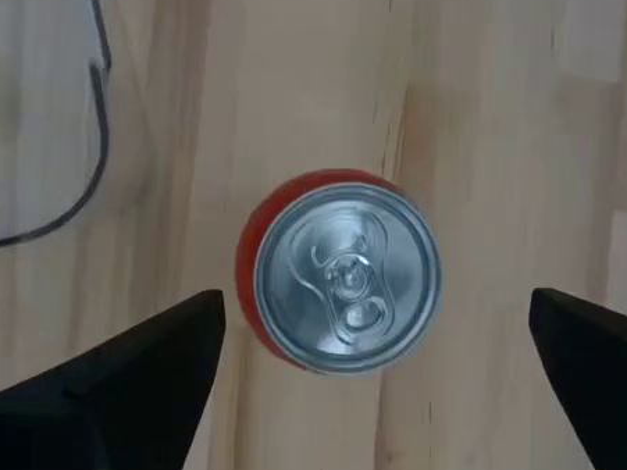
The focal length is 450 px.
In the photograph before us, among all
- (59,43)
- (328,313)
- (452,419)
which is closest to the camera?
(328,313)

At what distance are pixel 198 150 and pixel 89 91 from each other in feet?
0.201

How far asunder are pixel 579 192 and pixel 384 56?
14.4 centimetres

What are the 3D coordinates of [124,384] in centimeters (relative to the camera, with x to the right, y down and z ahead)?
(-2.8, 2.2, 6.7)

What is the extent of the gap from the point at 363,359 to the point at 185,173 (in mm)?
154

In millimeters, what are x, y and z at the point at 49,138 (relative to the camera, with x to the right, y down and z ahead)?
(-134, -49, 232)

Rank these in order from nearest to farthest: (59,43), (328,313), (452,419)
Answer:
(328,313) → (59,43) → (452,419)

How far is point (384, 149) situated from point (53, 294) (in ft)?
0.626

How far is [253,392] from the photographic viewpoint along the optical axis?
24.9cm

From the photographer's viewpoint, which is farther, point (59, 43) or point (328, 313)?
point (59, 43)

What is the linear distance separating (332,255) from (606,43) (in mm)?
255

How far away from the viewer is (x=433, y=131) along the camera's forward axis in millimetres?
255

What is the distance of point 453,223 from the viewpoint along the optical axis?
25.8 cm

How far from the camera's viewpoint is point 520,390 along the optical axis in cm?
26.7

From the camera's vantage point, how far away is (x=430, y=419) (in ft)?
0.857

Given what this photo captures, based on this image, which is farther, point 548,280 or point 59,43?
point 548,280

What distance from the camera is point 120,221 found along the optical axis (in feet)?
0.778

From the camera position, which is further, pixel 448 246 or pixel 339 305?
pixel 448 246

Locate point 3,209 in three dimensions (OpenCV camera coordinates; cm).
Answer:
(-15.5, -1.3, 23.0)

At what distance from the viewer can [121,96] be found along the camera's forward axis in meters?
0.235

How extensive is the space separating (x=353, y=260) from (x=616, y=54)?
0.832 ft

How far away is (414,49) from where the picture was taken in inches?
9.93

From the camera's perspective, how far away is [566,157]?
0.871ft
